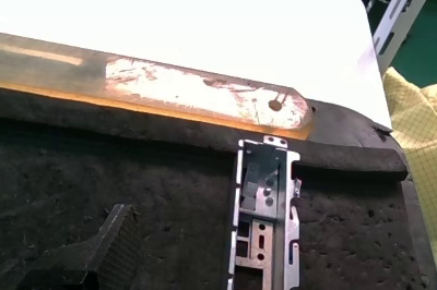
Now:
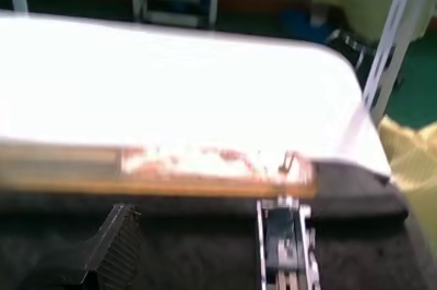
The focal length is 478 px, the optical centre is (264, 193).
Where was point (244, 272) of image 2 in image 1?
[213, 214]
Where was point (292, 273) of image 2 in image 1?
[268, 223]
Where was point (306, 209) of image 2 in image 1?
[294, 155]
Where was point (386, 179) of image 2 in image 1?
[386, 132]
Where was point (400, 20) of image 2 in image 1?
out of view
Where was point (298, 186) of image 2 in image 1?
[289, 127]
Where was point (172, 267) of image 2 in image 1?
[130, 199]
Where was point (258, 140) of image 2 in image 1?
[250, 68]
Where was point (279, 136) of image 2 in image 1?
[274, 68]
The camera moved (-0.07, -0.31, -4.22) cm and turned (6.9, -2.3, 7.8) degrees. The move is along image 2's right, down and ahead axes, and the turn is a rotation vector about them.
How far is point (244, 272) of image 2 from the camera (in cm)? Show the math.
Match in image 1: (213, 214)
Lens distortion: small
Without the rotation = (213, 214) rotated by (-6.9, 2.3, -7.8) degrees = (239, 277)
Disparity in x = 239 − 244 = -5 px, too small to triangulate
Depth ≈ 29.4 cm
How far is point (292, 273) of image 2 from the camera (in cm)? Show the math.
Match in image 1: (268, 223)
Lens distortion: small
Without the rotation = (268, 223) rotated by (-6.9, 2.3, -7.8) degrees = (295, 279)
Disparity in y = 279 − 273 = 6 px, too small to triangulate
Depth ≈ 28.2 cm
